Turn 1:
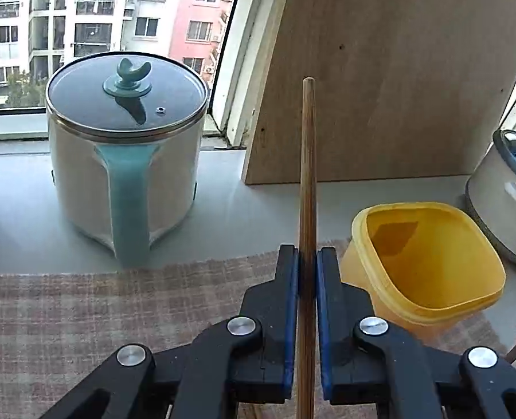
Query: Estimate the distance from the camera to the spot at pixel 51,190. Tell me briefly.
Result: About 0.387 m.
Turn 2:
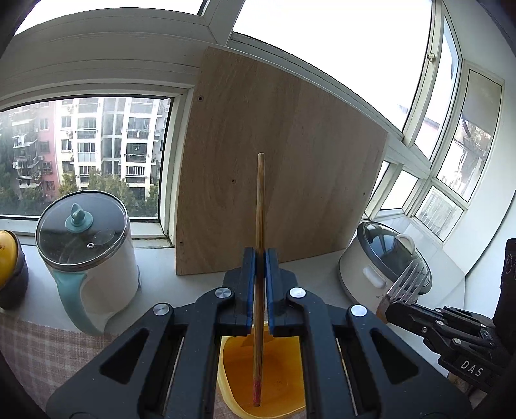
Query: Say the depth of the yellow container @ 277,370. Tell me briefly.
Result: Roughly 0.243 m.
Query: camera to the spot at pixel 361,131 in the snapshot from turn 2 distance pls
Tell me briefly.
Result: Around 0.417 m.
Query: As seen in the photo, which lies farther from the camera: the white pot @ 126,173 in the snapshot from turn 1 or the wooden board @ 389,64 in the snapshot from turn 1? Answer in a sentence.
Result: It would be the wooden board.
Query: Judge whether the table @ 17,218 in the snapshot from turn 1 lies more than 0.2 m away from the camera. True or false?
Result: true
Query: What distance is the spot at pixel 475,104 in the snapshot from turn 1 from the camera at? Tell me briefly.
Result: About 0.547 m.
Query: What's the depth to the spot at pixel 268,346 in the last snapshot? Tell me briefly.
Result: Estimated at 0.247 m.
